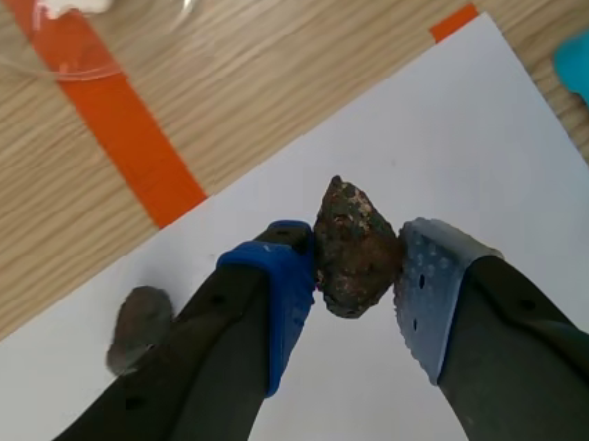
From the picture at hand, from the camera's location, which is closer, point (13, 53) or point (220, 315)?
point (220, 315)

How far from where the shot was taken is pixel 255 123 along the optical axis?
188mm

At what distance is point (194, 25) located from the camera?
0.622 ft

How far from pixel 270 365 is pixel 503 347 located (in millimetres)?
50

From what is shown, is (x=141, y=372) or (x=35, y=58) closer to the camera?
(x=141, y=372)

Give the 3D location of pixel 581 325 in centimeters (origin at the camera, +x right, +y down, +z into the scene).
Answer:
(10.2, 3.7, 18.8)

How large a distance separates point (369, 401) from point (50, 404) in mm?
108

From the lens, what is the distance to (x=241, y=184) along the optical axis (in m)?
0.187

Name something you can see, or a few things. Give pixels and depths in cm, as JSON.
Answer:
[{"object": "desk", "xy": [304, 25], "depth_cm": 19.1}, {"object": "smaller grey stone", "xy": [138, 328], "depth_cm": 16.4}, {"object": "rough brown stone", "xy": [351, 248], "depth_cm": 12.9}]

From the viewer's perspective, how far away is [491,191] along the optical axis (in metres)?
0.190

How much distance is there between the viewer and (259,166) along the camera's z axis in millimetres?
187

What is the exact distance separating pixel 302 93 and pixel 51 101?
0.278 ft

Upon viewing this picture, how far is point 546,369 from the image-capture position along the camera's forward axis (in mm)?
83

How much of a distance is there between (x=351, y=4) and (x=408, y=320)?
11.6cm

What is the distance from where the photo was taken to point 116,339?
16.3 centimetres

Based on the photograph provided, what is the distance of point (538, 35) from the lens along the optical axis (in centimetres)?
19.4

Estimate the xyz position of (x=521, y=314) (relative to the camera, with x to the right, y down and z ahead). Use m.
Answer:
(0.039, 0.016, 0.092)
